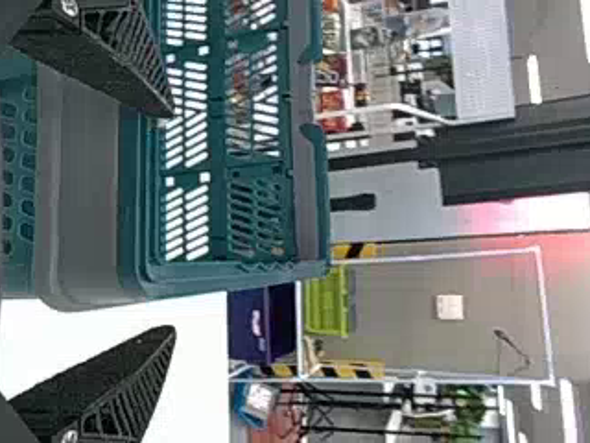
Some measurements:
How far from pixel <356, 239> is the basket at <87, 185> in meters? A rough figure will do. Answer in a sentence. Going straight from the basket at <87, 185> to pixel <356, 239> covers 2.1 metres.
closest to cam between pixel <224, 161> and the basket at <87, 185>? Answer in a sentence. Looking at pixel <224, 161> and the basket at <87, 185>, the camera sits closer to the basket at <87, 185>.
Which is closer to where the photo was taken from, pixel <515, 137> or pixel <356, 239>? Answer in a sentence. Comparing how far pixel <515, 137> and pixel <356, 239> are from the camera, the nearer is pixel <515, 137>.
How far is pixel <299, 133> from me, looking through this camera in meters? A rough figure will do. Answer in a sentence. The scene depth at pixel <299, 133> is 0.5 metres.
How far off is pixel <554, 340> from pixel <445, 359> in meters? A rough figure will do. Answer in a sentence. Pixel <554, 340> lies at a distance from pixel <445, 359> of about 0.5 metres.
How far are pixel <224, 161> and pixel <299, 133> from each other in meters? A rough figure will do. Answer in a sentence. The distance of pixel <224, 161> from pixel <299, 133> is about 0.1 metres.
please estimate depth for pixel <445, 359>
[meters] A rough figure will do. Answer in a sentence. The z-distance from the camera to pixel <445, 359> is 2.0 metres.
